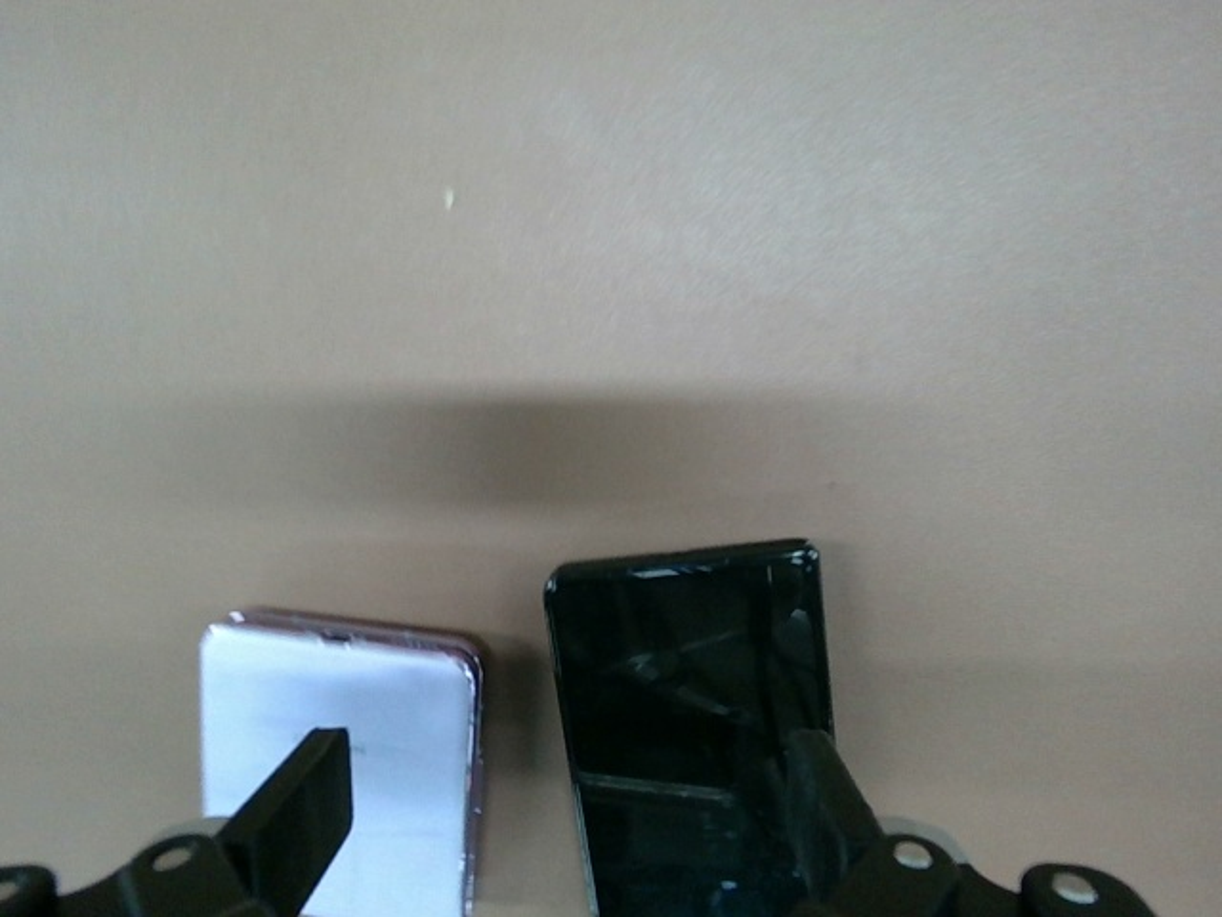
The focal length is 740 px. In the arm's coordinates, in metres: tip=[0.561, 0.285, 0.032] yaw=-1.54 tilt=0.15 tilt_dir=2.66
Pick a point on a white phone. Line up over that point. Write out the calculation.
White phone: at (281, 673)
Where the gripper would land: (584, 683)
Gap right in the image ≈ -0.080 m
Gap up in the image ≈ 0.003 m
Image right, in the arm's axes = (cos(yaw), sin(yaw)) = (cos(-1.54), sin(-1.54)) = (0.031, -1.000)
Image up, in the arm's axes = (-sin(yaw), cos(yaw)) = (1.000, 0.031)
Move = gap right × image right + gap up × image up = -0.080 × (0.031, -1.000) + 0.003 × (1.000, 0.031) = (0.001, 0.080) m
New position = tip + move = (0.561, 0.285) + (0.001, 0.080) = (0.562, 0.365) m
Length of the move = √(0.001² + 0.080²) = 0.080 m
Lined up before the move (within 0.02 m)? 0.080 ≥ 0.02, so no
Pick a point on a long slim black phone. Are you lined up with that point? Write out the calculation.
Long slim black phone: at (690, 658)
Where the gripper would land: (584, 683)
Gap right in the image ≈ 0.026 m
Gap up in the image ≈ 0.007 m
Image right, in the arm's axes = (cos(yaw), sin(yaw)) = (cos(-1.54), sin(-1.54)) = (0.031, -1.000)
Image up, in the arm's axes = (-sin(yaw), cos(yaw)) = (1.000, 0.031)
Move = gap right × image right + gap up × image up = 0.026 × (0.031, -1.000) + 0.007 × (1.000, 0.031) = (0.008, -0.026) m
New position = tip + move = (0.561, 0.285) + (0.008, -0.026) = (0.569, 0.259) m
Length of the move = √(0.008² + (-0.026)²) = 0.027 m
Lined up (within 0.02 m)? 0.027 ≥ 0.02, so no
